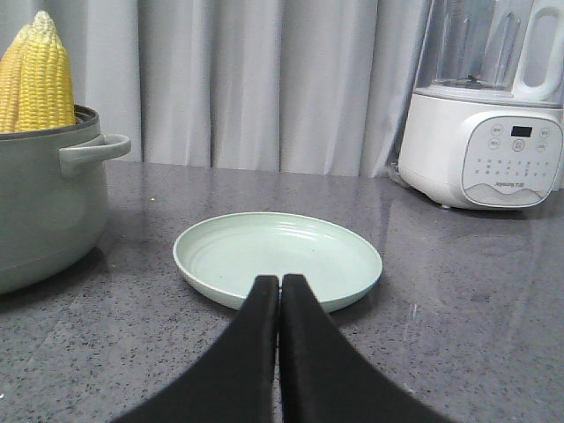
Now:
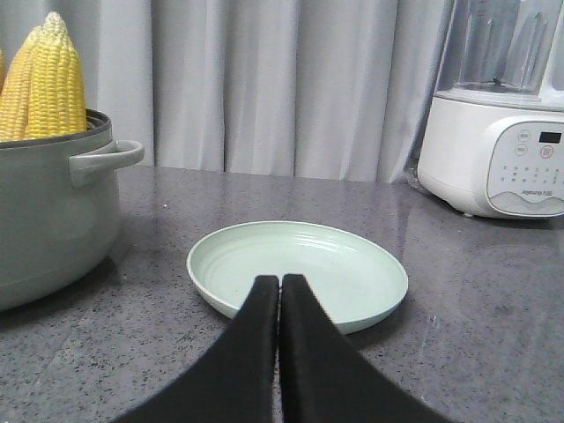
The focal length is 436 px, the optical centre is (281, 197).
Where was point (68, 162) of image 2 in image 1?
[58, 154]
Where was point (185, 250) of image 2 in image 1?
[172, 240]
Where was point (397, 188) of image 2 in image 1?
[378, 182]
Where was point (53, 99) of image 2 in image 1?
[42, 94]
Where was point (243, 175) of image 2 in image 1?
[229, 170]
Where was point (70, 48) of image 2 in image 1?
[59, 46]
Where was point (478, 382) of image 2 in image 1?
[444, 355]
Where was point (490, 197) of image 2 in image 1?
[465, 189]
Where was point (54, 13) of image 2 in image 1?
[42, 12]
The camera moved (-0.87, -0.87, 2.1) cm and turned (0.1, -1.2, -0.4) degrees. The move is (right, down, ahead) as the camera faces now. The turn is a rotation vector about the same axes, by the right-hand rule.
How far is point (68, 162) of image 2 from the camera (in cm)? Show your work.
Match in image 1: (58, 154)
Lens distortion: small
Corrected for the turn = (58, 154) rotated by (-0.1, 1.2, 0.4) degrees = (70, 154)
Disparity in y = 154 - 162 = -8 px, too small to triangulate
Depth ~ 32.6 cm
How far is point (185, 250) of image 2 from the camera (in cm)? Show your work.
Match in image 1: (172, 240)
Lens distortion: small
Corrected for the turn = (172, 240) rotated by (-0.1, 1.2, 0.4) degrees = (181, 240)
Disparity in y = 240 - 250 = -10 px
Pixels from centre = 240 - 197 = 43 px
Depth = (focal length * move down - pixels from centre * move ahead) / disparity = (436 * (-0.87) - 43 * 2.1) / (-10) = (-379.32 - 90.3) / (-10) = -469.62 / (-10) = 47.0 cm
